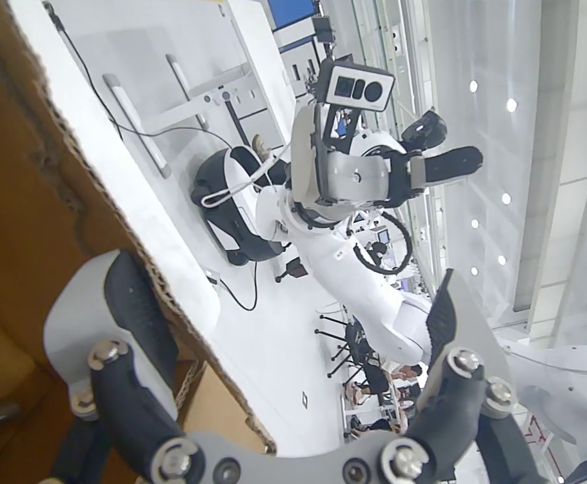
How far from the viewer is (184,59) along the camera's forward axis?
218.2 cm

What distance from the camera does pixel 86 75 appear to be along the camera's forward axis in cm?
124.5

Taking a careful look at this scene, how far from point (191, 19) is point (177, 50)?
0.667m

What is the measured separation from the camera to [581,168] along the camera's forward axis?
14.214ft

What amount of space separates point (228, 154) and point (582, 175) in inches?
211.23

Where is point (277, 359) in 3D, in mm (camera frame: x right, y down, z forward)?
(-124, 945, 2431)

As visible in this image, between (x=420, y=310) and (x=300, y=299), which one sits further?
(x=300, y=299)

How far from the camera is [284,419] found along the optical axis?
2.246 m

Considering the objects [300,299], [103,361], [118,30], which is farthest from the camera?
[300,299]

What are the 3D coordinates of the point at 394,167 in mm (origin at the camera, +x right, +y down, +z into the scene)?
(83, -61, 256)

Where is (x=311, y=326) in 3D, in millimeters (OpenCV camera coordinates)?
(210, 976, 3519)

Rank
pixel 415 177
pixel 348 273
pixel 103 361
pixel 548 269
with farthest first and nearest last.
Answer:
pixel 548 269
pixel 348 273
pixel 415 177
pixel 103 361

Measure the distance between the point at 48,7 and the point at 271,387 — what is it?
2.354 meters

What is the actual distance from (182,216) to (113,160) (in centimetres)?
128.2

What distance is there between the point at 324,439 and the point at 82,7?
3.660 meters

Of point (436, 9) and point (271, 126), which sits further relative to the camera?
point (436, 9)

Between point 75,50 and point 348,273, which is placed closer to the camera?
point 348,273

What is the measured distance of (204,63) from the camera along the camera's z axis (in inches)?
99.75

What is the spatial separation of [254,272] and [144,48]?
157.8 cm

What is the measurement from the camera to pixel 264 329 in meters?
2.344

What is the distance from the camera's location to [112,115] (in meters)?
1.334

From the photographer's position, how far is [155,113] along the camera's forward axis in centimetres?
166.1

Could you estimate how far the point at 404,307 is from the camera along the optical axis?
51.4 centimetres
